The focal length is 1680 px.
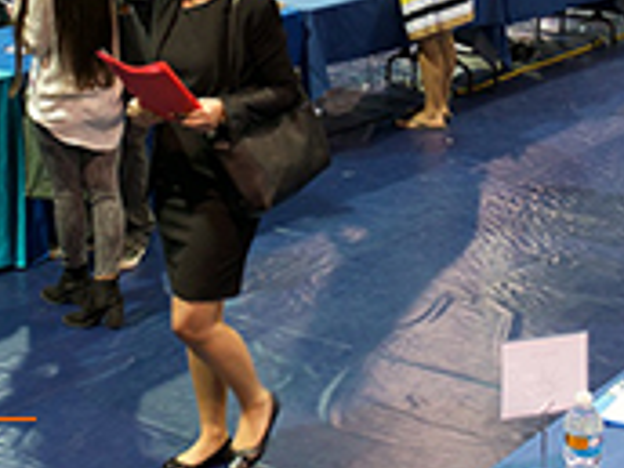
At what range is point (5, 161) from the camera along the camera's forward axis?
17.8 ft

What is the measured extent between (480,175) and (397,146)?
542 mm

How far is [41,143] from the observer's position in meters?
4.83

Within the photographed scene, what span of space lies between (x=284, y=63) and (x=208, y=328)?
1.98 ft

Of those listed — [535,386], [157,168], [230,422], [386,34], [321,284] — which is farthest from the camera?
[386,34]

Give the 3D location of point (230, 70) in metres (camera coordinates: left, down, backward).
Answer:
(0.18, -0.35, -3.61)

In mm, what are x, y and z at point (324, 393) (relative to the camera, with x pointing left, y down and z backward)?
(-34, 421, -4463)

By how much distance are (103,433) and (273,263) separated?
1.41 metres

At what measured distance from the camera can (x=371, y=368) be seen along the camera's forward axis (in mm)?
4634

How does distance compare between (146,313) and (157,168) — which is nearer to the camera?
(157,168)

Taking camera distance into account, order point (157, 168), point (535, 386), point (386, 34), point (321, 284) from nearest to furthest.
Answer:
point (535, 386) → point (157, 168) → point (321, 284) → point (386, 34)

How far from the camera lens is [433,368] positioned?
15.2 feet

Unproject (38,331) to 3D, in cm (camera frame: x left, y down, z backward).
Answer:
(80, 28, -494)

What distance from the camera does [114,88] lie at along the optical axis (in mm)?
4714

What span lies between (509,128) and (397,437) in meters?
3.36

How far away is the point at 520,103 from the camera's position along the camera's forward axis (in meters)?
7.81

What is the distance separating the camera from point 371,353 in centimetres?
474

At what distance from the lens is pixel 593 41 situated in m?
9.12

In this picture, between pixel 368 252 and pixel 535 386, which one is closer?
pixel 535 386

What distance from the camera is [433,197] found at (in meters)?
6.30

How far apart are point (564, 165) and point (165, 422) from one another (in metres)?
2.93

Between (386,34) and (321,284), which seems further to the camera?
(386,34)

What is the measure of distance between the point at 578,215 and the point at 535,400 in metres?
3.48
